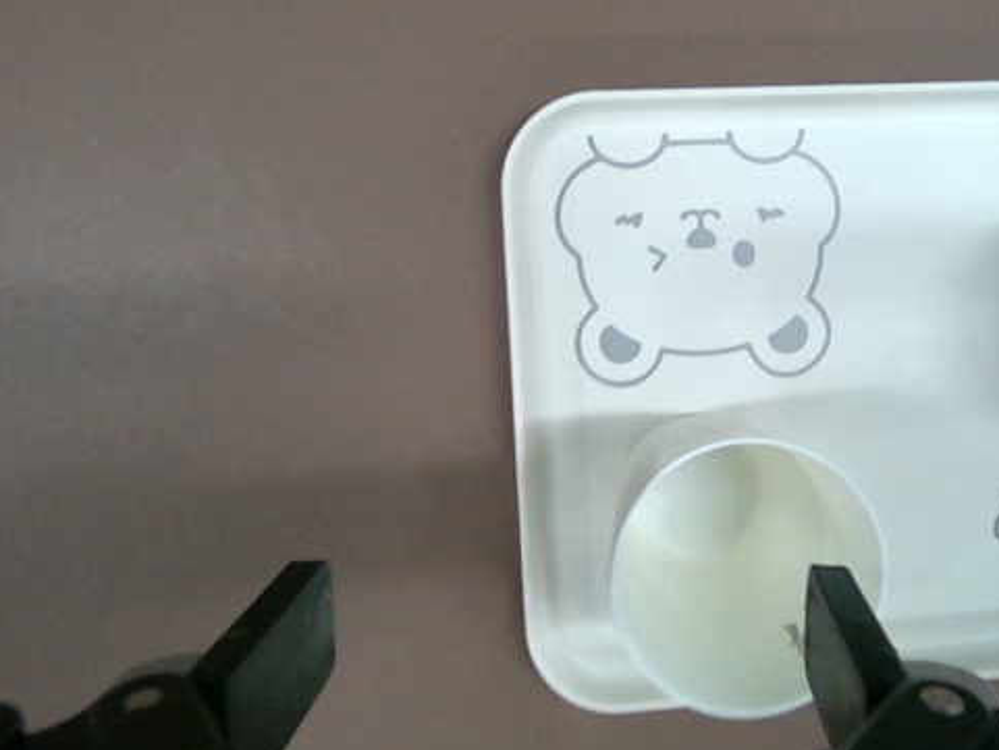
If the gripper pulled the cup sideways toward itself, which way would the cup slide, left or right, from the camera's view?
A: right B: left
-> B
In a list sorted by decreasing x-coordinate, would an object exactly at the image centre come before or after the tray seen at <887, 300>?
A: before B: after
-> B
